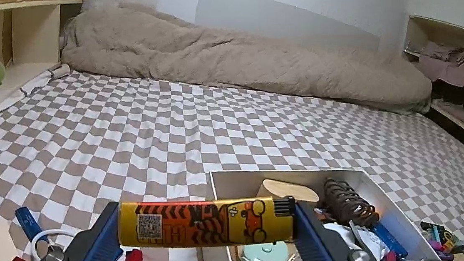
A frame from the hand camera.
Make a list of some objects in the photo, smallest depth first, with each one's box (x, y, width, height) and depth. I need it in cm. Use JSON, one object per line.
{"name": "blue lighter", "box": [15, 206, 34, 37], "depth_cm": 28.0}
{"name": "brown coiled hair tie", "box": [323, 179, 56, 48], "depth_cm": 29.2}
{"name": "beige blanket", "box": [62, 2, 370, 110], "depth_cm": 90.7}

